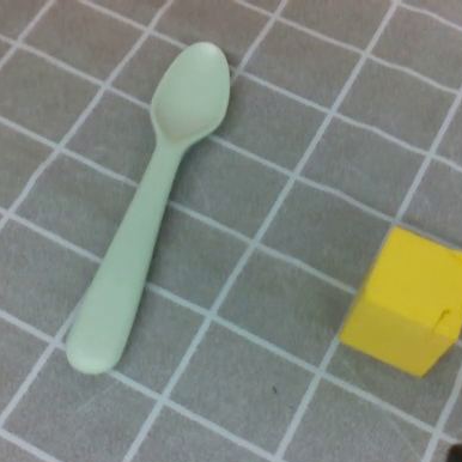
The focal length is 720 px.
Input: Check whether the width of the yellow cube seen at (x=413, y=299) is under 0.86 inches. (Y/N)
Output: N
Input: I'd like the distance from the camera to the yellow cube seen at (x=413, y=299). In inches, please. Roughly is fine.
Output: 10 inches
